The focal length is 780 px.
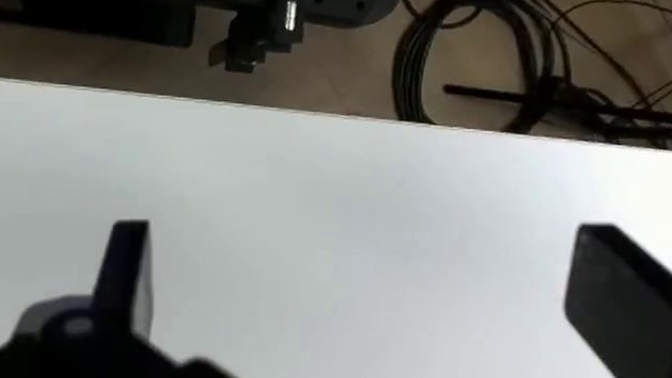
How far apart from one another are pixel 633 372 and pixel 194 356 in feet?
1.541

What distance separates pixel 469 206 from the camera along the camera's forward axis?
2.122 feet

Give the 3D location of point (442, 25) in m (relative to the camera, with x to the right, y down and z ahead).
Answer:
(0.204, -0.322, 1.567)

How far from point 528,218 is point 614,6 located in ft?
3.880

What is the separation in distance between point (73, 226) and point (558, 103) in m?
1.217

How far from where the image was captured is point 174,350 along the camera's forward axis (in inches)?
22.61

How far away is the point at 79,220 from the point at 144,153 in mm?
67

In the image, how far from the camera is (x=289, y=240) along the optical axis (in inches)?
23.54

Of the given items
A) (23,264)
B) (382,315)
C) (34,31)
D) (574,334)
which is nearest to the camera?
(23,264)

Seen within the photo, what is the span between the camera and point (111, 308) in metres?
0.121

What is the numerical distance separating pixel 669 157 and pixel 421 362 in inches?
10.81

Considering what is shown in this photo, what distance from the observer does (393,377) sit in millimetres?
632

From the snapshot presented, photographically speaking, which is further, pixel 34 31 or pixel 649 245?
pixel 34 31

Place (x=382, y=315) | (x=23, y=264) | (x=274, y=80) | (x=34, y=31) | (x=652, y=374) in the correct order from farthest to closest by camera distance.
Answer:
(x=274, y=80) > (x=34, y=31) > (x=382, y=315) > (x=23, y=264) > (x=652, y=374)

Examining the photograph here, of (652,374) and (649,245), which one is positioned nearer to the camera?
(652,374)

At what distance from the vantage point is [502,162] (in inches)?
25.80

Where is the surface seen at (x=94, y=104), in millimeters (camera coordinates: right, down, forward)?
(-175, -61, 544)

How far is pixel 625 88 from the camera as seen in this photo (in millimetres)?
1719

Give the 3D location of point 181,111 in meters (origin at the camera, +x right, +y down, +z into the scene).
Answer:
(-0.115, -0.057, 0.566)

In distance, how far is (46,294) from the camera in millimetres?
540

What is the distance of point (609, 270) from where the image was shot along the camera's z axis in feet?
0.504

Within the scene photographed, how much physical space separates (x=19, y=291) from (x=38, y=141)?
0.108 metres
